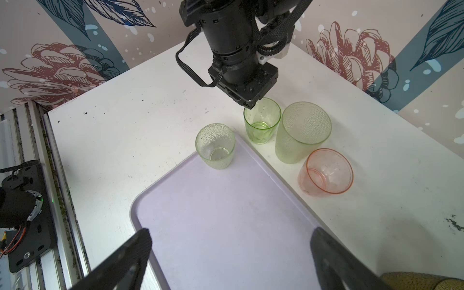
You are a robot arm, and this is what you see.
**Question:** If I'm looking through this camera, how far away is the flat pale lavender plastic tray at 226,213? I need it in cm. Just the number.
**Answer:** 31.7

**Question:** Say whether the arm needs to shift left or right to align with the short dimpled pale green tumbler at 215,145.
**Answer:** left

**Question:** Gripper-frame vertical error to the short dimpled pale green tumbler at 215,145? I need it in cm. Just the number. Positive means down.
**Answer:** 8.7

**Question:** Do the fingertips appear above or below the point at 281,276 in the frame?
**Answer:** above

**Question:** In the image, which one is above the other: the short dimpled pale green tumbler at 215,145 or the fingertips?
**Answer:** the short dimpled pale green tumbler at 215,145

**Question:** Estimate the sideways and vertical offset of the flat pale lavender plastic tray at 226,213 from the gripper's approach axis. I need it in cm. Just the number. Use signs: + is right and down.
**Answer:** -0.7, 17.0

